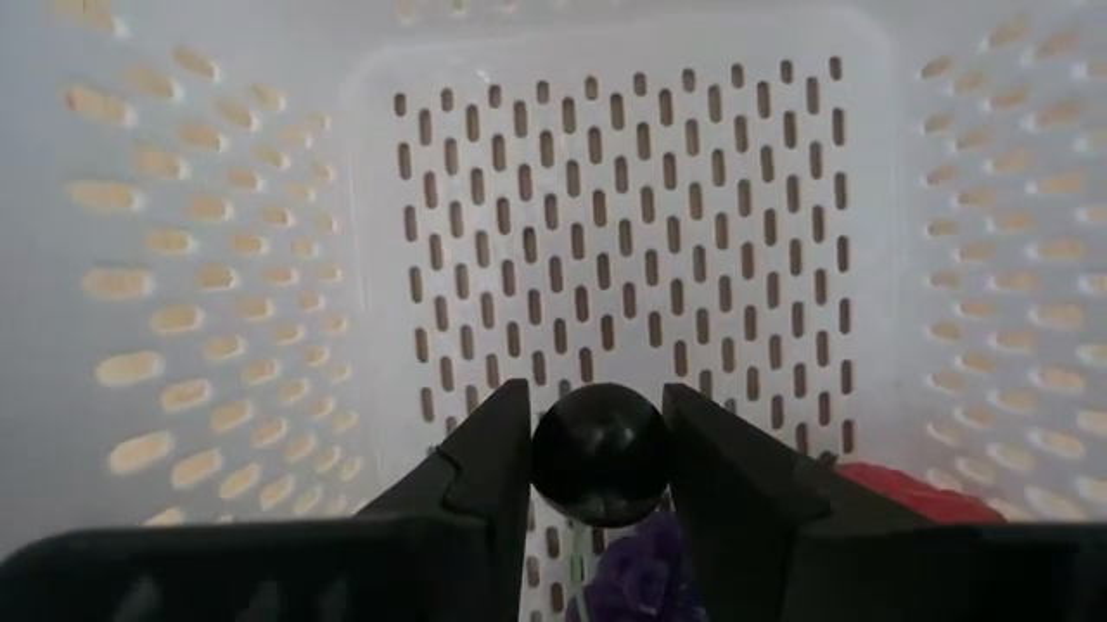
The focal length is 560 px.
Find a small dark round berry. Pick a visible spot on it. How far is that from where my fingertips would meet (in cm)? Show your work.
Where the fingertips would meet: at (610, 414), depth ≈ 11.0 cm
Small dark round berry: at (601, 453), depth ≈ 9.1 cm
Ahead = object depth − fingertip depth = 9.1 − 11.0 = -1.9 cm
Right of the fingertips ≈ -0.3 cm
Down from the fingertips ≈ 0.3 cm
Distance = √(ahead² + right² + down²) = √((-1.9)² + (-0.3)² + 0.3²) = 1.9 cm
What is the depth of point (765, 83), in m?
0.13
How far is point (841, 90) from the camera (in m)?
0.12
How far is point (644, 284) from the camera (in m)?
0.13
